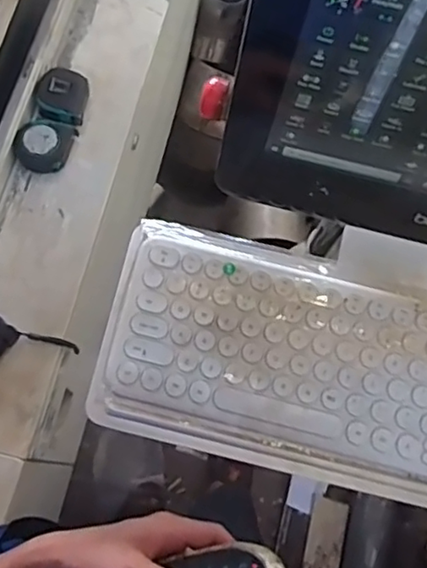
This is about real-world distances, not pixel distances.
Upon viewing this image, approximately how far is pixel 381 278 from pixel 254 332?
0.410ft

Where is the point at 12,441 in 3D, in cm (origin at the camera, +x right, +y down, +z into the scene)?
(-25.4, 19.9, 78.9)

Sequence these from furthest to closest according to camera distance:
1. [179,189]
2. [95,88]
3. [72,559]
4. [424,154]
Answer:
1. [179,189]
2. [95,88]
3. [72,559]
4. [424,154]

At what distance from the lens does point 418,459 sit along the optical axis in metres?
0.488

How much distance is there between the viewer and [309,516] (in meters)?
1.545

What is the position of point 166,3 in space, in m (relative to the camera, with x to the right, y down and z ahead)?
(-0.078, -0.468, 1.005)

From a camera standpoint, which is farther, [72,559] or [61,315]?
[61,315]

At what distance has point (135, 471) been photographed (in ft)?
5.055

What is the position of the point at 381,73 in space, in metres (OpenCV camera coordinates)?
(0.094, -0.118, 0.348)

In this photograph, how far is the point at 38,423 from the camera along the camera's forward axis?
80.7cm

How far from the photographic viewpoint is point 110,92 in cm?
93.4

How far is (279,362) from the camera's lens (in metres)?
0.495

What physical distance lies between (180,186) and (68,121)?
83.1 centimetres

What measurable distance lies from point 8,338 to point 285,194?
0.437m

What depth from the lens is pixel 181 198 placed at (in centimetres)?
172.1

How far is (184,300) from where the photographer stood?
496 millimetres

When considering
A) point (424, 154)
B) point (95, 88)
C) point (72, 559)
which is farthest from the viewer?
point (95, 88)

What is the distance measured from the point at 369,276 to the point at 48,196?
51.5cm

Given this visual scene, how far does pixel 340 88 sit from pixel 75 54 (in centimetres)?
70.4

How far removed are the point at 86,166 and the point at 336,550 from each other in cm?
109.6

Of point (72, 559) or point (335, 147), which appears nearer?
point (335, 147)

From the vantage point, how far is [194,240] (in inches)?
20.13

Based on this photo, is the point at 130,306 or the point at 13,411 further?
the point at 13,411
